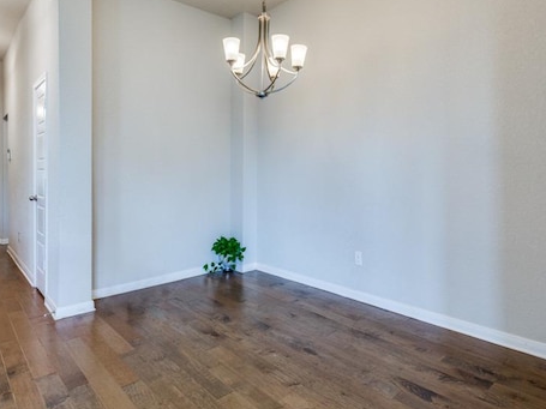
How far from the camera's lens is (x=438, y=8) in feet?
9.49

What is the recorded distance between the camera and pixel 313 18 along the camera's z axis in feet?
12.6

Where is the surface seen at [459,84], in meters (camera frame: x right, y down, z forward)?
(1.44, -0.94, 2.82)

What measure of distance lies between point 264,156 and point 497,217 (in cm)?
259

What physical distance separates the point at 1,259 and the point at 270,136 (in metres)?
4.32

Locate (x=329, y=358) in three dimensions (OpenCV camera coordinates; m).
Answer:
(0.38, 1.05, 2.58)

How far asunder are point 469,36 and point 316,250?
2.40m

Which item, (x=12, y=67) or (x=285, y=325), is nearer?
(x=285, y=325)

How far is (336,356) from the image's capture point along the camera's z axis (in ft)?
8.51

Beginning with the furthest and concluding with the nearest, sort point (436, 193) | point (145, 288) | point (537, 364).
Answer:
1. point (145, 288)
2. point (436, 193)
3. point (537, 364)

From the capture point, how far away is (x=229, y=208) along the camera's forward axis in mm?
4709

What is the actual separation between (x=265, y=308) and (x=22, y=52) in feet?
14.2

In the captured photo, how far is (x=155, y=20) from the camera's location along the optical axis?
3.85 meters

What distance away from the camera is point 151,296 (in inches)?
146

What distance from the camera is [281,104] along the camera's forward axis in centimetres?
424

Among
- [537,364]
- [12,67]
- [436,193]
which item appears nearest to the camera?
[537,364]

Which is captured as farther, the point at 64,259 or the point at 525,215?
the point at 64,259

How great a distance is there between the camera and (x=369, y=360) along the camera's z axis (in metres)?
2.55

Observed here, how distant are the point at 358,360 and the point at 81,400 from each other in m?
1.72

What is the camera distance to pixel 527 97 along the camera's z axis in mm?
2525

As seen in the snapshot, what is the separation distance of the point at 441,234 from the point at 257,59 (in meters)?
2.96

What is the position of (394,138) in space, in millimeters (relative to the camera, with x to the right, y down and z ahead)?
(1070, -593, 3241)

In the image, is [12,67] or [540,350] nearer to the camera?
[540,350]
